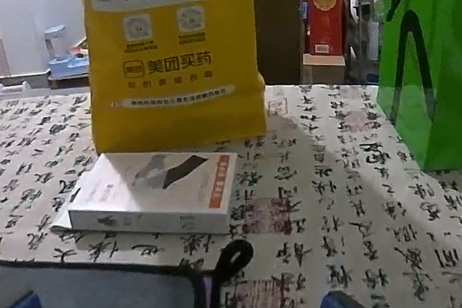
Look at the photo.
Prompt: Within the frame, could more equal-width items be lined up side by side to the right of the green bag at column 456, row 29 than to its left?
Response: no

Prompt: Someone directly behind the camera, looking where it looks, wants to face the white box at column 130, row 191. Should they turn left or right?
Response: left

